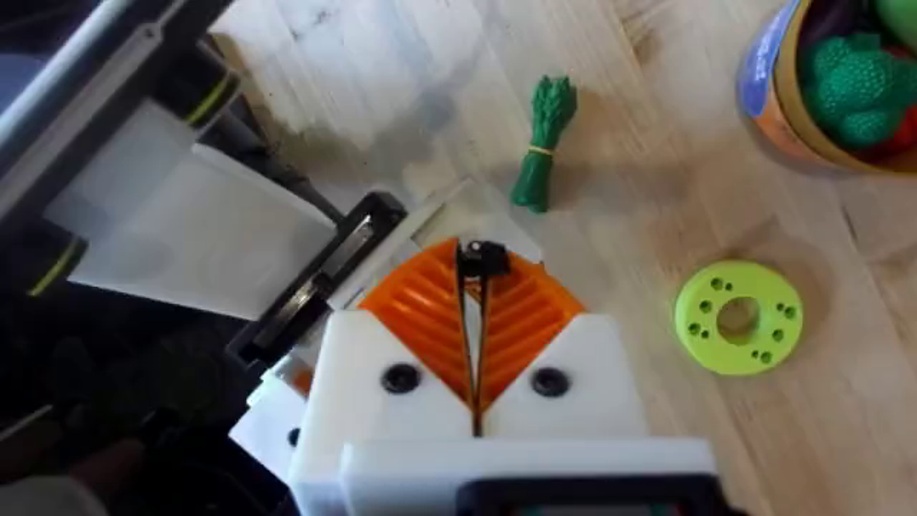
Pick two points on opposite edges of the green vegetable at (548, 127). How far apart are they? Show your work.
True size ≈ 10.2 cm
Edge pixels: (530, 210), (560, 77)
Size in the image = √((560 − 530)² + (210 − 77)²) = 136 px
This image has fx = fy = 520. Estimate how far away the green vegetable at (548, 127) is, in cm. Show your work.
Distance = focal length × true size ÷ size in the image = 520 × 10.2 ÷ 136 = 39.0 cm
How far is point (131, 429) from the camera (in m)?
1.325
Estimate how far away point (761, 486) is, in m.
0.440
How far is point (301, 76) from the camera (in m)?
0.440
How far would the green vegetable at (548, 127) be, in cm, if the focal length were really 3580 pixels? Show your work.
Distance = focal length × true size ÷ size in the image = 3580 × 10.2 ÷ 136 = 268.5 cm
